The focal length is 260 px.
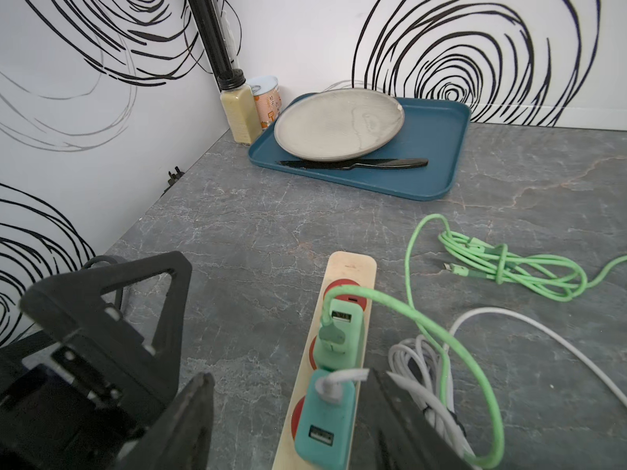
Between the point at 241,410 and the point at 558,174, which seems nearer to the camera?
the point at 241,410

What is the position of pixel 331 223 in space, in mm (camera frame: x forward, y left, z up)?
(329, -20, 13)

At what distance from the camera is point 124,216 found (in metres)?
0.423

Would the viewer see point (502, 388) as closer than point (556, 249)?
Yes

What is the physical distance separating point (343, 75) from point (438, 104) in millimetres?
173

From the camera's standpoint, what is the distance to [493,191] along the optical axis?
330mm

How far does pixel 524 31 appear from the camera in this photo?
0.373 metres

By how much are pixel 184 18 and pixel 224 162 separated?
0.263 metres

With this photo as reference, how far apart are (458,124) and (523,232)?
19.0 cm

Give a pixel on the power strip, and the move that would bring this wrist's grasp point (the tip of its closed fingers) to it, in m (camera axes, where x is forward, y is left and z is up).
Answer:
[350, 272], offset (0.154, -0.041, 0.018)

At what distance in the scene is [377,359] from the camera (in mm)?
227

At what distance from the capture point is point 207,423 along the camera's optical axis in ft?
0.278

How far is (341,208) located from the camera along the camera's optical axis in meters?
0.342

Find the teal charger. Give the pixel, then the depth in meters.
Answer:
(323,422), 0.134 meters

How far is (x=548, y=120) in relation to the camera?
0.422 m

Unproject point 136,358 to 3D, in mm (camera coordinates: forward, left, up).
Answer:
(99, 72, -46)

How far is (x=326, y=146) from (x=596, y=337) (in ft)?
1.116

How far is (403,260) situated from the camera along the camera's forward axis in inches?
11.23
